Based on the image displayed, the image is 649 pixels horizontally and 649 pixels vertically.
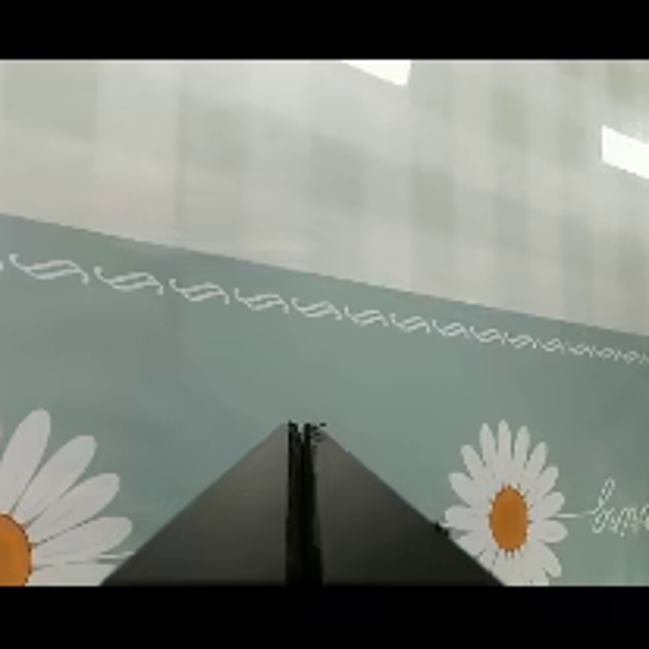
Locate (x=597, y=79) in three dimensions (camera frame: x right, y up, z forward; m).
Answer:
(0.219, 0.196, 0.611)

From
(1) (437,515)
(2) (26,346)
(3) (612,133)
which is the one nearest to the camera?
(2) (26,346)

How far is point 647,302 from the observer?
24.13 inches

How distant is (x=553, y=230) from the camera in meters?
0.539

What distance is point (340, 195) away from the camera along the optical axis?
16.20 inches

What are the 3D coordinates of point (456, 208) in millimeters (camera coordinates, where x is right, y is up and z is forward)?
(82, 73, 473)

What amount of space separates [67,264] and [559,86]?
41.5 cm

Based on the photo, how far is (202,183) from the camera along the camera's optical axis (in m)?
0.356

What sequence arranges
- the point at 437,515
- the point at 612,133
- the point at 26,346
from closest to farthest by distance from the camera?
1. the point at 26,346
2. the point at 437,515
3. the point at 612,133

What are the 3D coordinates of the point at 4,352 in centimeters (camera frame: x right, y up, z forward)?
(-12.3, -1.1, 28.8)

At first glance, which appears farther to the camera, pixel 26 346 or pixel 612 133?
pixel 612 133

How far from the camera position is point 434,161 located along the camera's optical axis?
1.526 feet

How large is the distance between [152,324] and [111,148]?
0.079m

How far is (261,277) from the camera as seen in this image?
371mm

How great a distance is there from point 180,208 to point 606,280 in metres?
0.364

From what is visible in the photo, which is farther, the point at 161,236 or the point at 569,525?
the point at 569,525

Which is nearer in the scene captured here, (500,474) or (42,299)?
(42,299)

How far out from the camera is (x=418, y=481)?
419mm

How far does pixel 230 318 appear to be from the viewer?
356 millimetres

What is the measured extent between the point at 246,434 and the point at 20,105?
0.172 metres

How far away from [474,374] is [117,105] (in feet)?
0.849

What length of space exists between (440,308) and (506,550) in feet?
0.501

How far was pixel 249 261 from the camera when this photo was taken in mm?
367
